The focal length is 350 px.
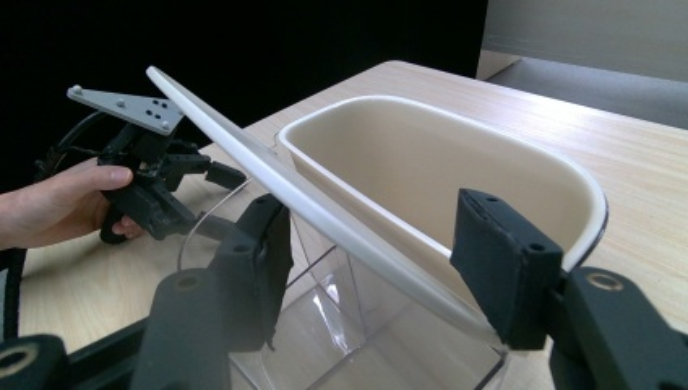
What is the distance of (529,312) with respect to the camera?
0.075 m

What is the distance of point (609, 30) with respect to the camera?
1.348 metres

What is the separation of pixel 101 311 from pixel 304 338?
195 mm

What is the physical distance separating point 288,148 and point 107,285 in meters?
0.264

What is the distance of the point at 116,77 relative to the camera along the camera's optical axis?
703mm

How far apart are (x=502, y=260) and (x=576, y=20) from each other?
1.775 metres

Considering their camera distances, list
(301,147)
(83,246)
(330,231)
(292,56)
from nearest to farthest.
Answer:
(330,231), (301,147), (83,246), (292,56)

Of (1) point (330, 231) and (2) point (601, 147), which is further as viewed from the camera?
(2) point (601, 147)

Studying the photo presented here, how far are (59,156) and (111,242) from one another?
99mm

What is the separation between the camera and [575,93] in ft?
4.596

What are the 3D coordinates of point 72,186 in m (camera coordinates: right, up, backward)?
(-0.224, 0.008, -0.289)

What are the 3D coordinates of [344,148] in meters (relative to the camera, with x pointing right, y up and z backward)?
(0.002, 0.031, -0.234)

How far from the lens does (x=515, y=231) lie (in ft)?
0.256

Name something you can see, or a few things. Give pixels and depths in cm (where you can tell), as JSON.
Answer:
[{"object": "thin white handle", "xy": [244, 147]}, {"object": "beige bin", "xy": [422, 163], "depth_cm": 21.9}]

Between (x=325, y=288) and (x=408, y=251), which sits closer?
(x=408, y=251)

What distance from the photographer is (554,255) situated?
2.78 inches

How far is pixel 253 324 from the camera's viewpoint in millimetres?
79

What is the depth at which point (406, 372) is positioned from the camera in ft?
0.741
